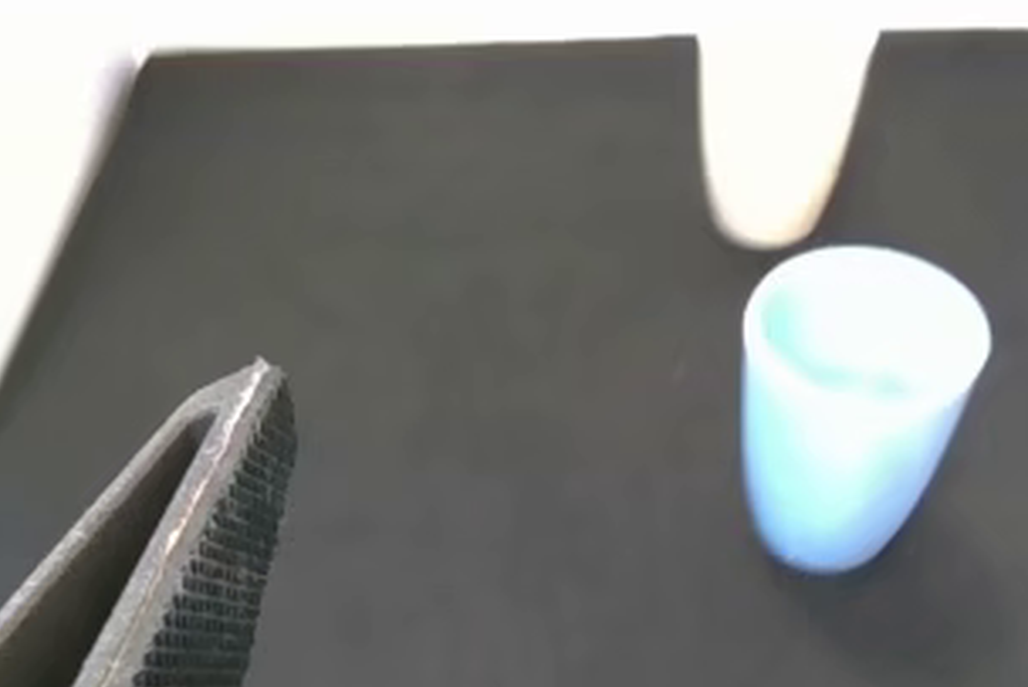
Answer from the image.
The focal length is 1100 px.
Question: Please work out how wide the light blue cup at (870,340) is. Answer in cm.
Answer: 7.1 centimetres

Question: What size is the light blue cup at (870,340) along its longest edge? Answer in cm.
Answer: 11.4 centimetres

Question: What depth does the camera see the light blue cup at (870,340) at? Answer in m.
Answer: 0.391 metres

